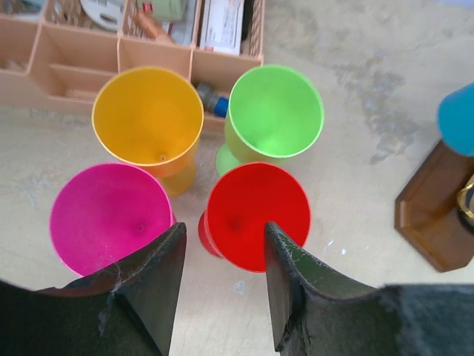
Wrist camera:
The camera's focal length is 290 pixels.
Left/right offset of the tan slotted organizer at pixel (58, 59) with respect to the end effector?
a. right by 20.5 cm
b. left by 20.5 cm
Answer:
b
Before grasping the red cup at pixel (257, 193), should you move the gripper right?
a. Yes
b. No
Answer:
a
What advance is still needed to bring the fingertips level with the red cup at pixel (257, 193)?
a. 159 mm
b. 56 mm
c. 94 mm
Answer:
c
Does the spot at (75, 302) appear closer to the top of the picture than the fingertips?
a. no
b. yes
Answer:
a
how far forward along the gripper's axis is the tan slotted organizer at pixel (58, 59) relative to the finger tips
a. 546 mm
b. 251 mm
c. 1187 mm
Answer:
b
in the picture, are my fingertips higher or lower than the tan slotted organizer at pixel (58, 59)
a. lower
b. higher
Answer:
a
